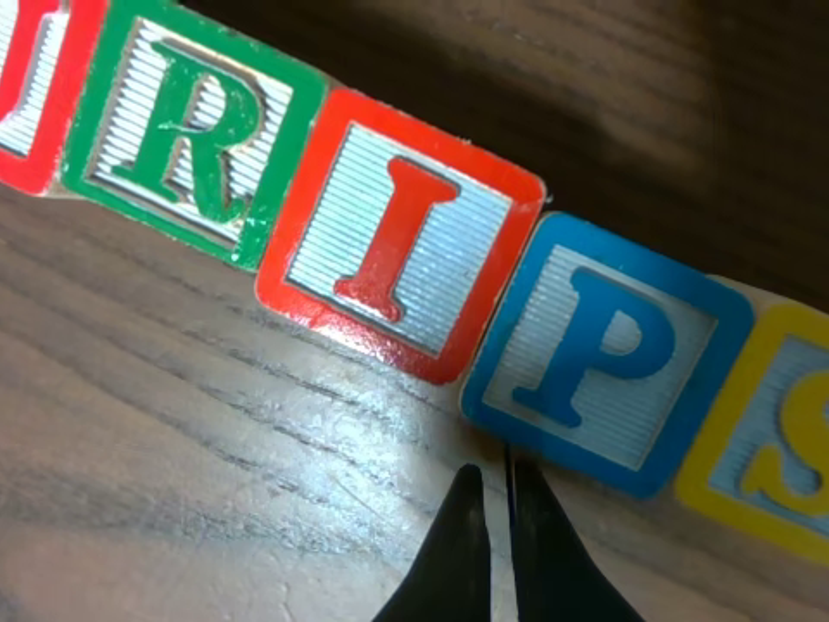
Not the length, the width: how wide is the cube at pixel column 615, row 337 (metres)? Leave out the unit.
0.029

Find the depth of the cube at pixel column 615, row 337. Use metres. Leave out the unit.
0.071

